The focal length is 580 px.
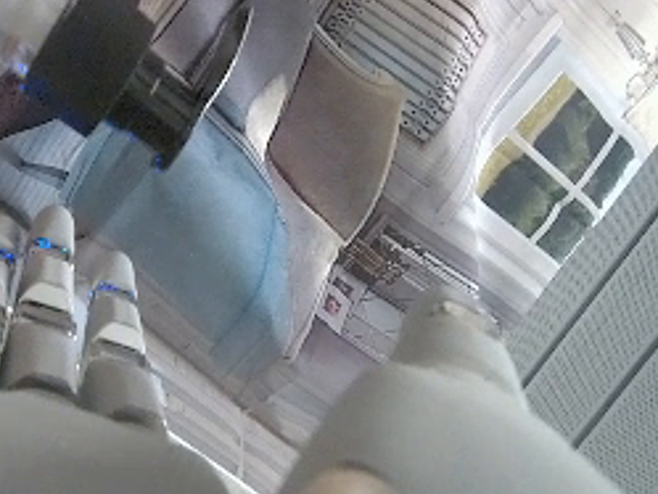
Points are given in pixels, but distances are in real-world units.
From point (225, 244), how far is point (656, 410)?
1.183 meters

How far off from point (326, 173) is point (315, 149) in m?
0.032

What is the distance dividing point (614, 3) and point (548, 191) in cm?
21.6

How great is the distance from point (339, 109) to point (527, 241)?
0.322 m

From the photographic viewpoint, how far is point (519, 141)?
87.7 centimetres

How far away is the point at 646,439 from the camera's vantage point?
1514 mm

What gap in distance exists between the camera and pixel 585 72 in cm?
87.2

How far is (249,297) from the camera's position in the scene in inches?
28.89

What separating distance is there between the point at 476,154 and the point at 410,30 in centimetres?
17.7

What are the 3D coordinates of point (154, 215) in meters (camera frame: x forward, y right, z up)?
(0.670, -0.203, 0.035)

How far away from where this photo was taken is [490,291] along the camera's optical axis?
0.937m

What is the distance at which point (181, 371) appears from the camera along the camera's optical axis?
2.497ft

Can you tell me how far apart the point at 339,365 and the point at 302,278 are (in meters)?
0.123

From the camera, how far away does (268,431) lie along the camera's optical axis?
0.832 metres

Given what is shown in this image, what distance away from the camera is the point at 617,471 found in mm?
1510

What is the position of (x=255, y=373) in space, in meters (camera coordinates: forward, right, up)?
(0.790, -0.100, -0.157)

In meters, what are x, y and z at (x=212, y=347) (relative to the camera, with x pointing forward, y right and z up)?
(0.769, -0.153, -0.124)

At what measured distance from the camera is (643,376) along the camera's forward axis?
1.585 meters
